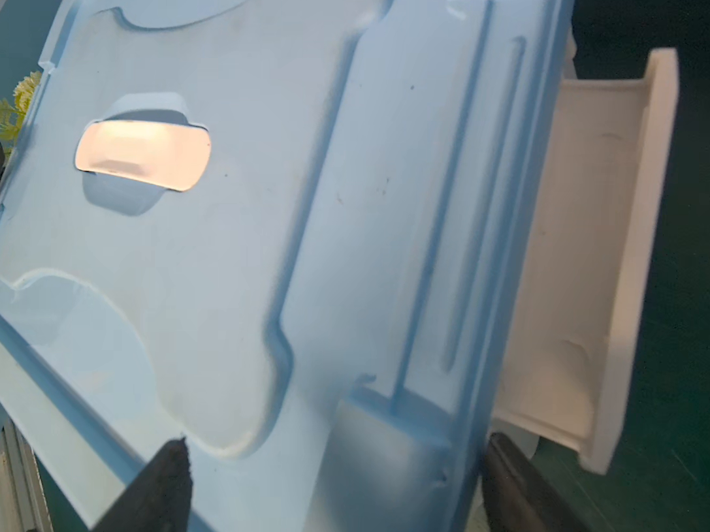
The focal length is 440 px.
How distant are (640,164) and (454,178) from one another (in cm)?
4.7

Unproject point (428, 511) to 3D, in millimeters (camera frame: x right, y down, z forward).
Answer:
(14, 45, 95)

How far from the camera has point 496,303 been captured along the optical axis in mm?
97

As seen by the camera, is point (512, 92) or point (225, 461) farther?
point (225, 461)

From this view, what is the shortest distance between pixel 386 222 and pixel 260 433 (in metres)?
0.061

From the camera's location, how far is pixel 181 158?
162 millimetres

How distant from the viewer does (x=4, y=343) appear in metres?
0.211

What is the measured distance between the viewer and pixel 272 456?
0.115m

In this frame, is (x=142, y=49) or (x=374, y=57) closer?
(x=374, y=57)

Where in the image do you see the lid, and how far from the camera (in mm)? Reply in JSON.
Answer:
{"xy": [238, 189], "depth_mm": 141}

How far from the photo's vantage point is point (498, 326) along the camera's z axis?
9.7cm

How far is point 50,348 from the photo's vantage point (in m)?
0.195

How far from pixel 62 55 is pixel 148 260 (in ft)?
0.638

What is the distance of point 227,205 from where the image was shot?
0.468 feet

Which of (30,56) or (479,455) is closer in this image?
(479,455)

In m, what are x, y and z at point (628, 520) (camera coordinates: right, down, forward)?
(0.123, 0.106, 0.225)

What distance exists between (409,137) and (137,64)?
0.528ft

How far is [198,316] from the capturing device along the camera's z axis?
14.2 cm
